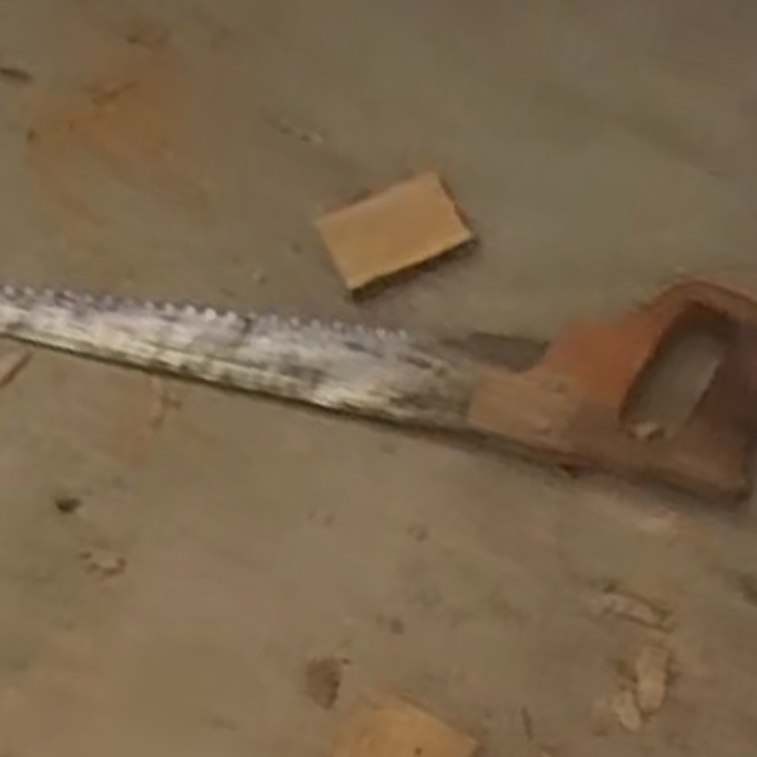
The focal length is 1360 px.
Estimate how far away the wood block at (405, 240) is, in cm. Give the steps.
Edge pixels: (330, 262), (458, 204)
Physical span ≈ 7.7 cm
Apparent span = sqrt((458 - 330)^2 + (262 - 204)^2) = 141 px
Distance = focal length * physical span / apparent span = 1360 * 7.7 / 141 = 74.3 cm
